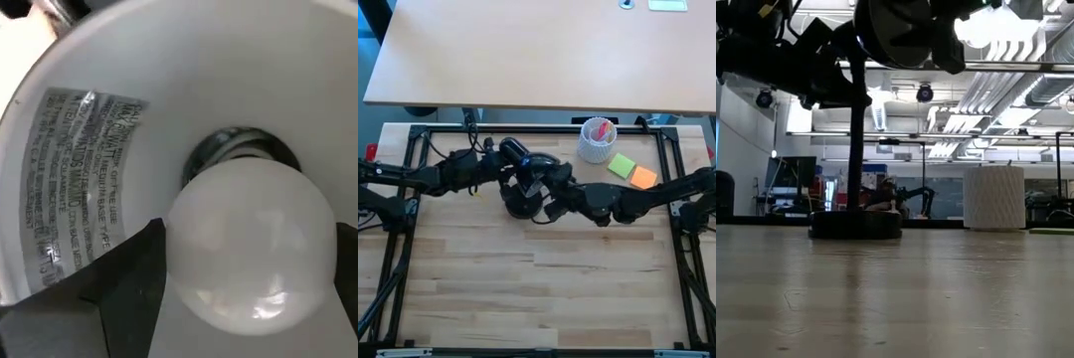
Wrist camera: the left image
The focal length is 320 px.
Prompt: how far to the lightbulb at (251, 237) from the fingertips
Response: about 1.9cm

